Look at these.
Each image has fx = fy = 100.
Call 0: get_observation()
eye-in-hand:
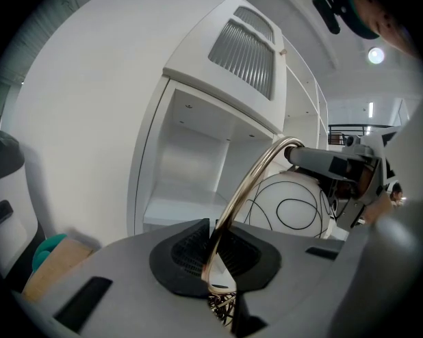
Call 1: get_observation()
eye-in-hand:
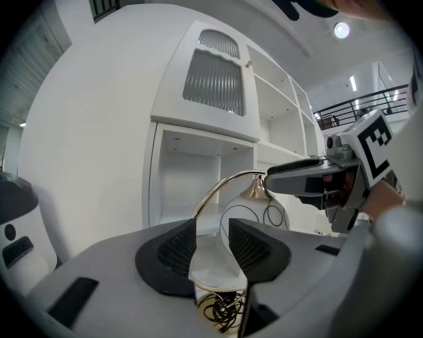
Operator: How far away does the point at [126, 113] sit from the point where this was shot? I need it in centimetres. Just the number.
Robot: 36.7
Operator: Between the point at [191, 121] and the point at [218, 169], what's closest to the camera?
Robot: point at [191, 121]
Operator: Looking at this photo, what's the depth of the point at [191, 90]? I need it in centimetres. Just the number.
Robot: 22.0
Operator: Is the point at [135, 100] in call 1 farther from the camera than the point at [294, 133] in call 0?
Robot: no
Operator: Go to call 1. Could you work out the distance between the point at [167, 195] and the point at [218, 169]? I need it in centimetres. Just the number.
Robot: 26.4
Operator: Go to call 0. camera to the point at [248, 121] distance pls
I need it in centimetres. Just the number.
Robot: 20.9
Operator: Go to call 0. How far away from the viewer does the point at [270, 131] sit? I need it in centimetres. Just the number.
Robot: 23.8
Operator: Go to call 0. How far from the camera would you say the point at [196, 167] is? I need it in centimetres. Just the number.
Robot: 42.4
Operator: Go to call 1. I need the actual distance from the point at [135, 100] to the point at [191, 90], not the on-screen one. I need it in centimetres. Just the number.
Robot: 38.0
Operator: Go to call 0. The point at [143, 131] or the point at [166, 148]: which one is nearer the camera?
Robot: point at [143, 131]
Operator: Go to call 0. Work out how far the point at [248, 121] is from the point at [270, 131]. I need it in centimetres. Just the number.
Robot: 7.7
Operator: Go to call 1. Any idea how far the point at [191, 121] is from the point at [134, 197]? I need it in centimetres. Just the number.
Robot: 39.2
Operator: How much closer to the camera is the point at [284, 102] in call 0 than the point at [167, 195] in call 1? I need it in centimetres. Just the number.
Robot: 19.7
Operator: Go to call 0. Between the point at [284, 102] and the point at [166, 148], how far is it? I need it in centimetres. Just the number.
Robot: 41.0
